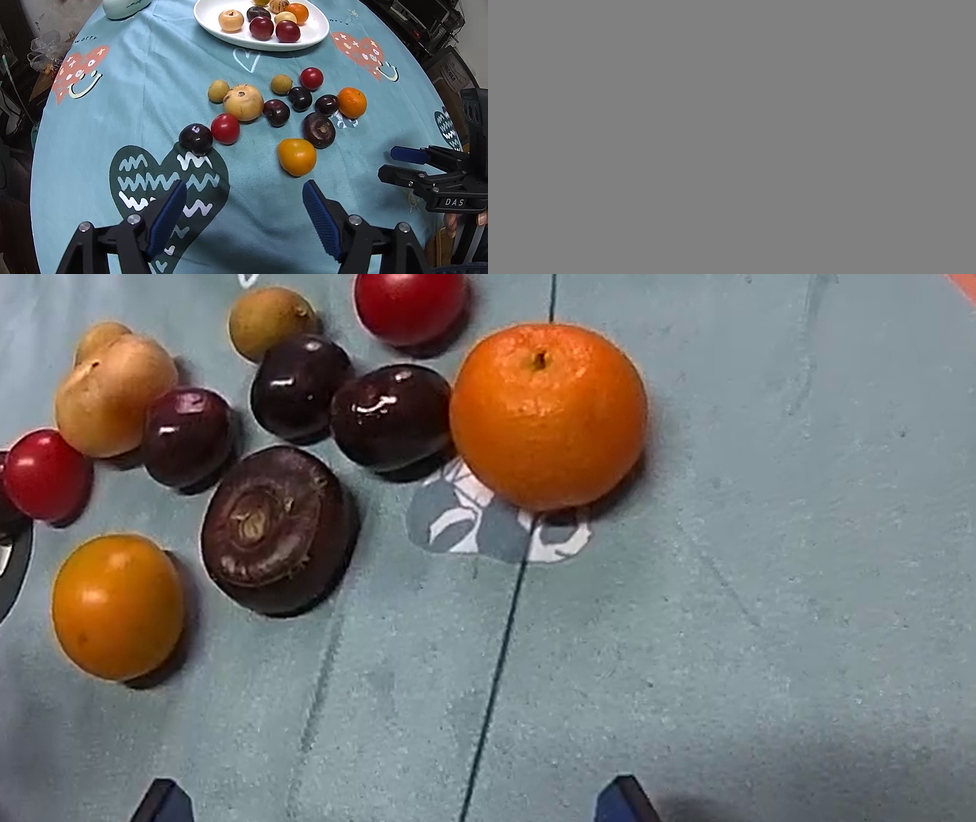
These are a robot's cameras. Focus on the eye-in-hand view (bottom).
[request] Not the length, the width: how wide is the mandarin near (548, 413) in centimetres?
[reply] 4 centimetres.
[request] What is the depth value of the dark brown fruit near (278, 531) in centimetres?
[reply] 18 centimetres.
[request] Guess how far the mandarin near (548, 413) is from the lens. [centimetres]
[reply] 14 centimetres.
